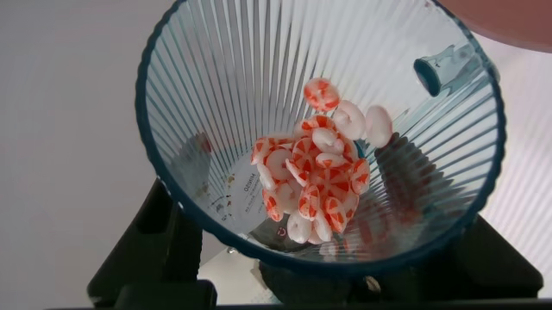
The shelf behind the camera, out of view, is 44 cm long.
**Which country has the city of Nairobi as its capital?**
Nairobi is the capital of Kenya.

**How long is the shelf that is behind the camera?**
44 cm

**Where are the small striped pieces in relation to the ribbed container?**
The small striped pieces are inside the ribbed container, piled at its bottom.

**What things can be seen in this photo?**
A clear bluish ribbed container, small red-and-white pieces that look like mints, black gripper parts, and part of a pinkish object in the top right corner.

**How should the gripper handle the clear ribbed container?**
Hold it gently but firmly by its sides and keep it level so nothing spills out.

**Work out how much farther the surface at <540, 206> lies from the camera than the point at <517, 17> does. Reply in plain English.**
Roughly 0.085 m.

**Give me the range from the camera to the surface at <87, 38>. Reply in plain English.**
Somewhere near 0.367 m.

